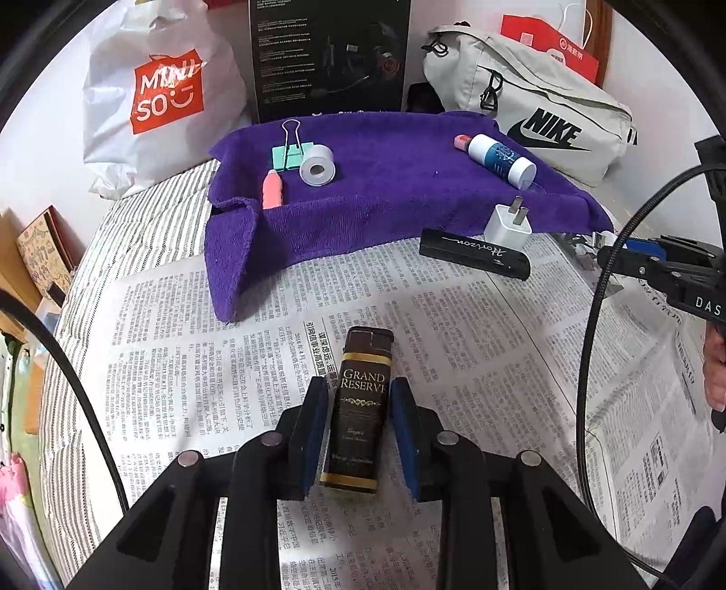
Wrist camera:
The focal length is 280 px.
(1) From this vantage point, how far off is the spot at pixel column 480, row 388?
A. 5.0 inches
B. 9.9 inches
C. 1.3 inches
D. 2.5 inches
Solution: A
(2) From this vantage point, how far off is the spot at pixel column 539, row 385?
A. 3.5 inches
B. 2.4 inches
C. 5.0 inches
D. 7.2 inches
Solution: C
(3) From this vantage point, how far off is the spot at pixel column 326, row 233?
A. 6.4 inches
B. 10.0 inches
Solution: A
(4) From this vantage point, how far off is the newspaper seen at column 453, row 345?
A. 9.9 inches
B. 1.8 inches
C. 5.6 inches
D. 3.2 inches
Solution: C
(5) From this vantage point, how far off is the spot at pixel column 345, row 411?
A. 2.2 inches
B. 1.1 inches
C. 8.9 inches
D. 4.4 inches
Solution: D
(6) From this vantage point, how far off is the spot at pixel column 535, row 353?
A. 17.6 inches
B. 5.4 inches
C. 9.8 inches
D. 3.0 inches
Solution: B
